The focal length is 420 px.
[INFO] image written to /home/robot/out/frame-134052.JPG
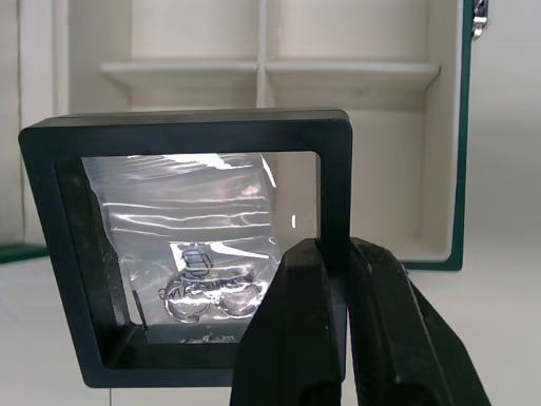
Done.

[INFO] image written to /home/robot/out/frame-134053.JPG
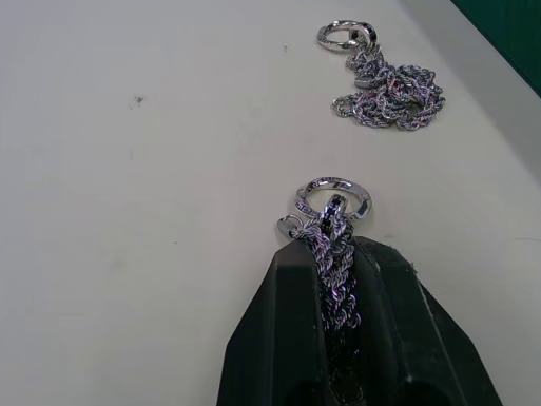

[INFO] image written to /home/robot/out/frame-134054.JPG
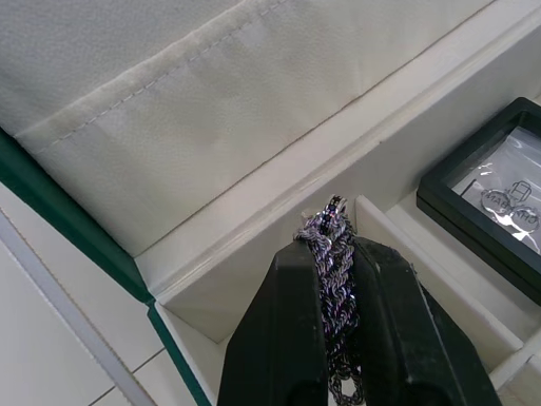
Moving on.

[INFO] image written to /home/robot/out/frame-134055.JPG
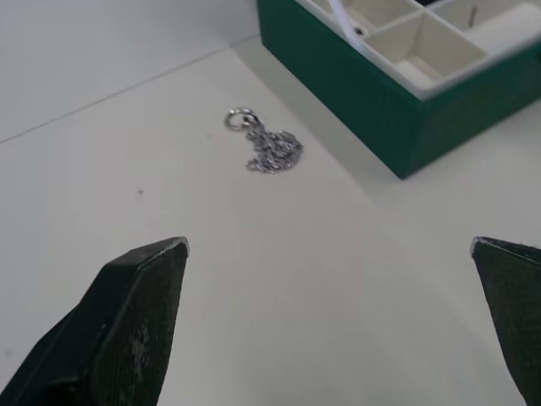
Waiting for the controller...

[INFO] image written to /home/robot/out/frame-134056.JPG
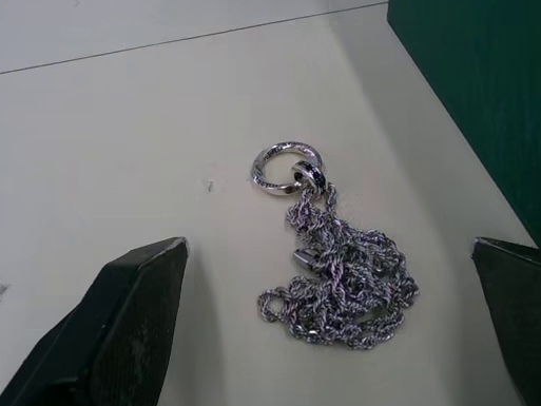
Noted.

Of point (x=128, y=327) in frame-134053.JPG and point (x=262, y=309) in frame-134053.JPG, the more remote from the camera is point (x=128, y=327) in frame-134053.JPG.
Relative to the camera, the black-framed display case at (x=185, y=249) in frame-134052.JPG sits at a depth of 111 millimeters.
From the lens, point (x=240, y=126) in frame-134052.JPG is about 88 millimeters away.
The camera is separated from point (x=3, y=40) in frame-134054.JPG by 100 millimeters.
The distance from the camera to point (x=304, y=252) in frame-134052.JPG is 92 millimeters.
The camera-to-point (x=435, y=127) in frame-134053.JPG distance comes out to 135 millimeters.
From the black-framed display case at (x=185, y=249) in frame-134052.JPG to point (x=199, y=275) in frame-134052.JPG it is 8 millimeters.
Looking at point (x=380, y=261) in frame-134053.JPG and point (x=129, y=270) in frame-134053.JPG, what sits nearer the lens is point (x=380, y=261) in frame-134053.JPG.
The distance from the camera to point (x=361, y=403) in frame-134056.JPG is 87 millimeters.
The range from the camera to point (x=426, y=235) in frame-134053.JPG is 112 millimeters.
